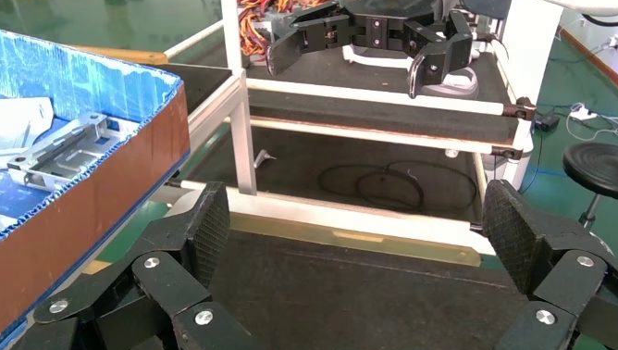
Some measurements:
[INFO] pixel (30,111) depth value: 18.9 inches
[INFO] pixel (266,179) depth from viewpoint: 57.1 inches
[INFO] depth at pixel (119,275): 4.2 inches
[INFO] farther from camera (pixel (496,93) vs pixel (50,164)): Pixel (496,93)
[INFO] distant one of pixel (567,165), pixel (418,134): Pixel (567,165)
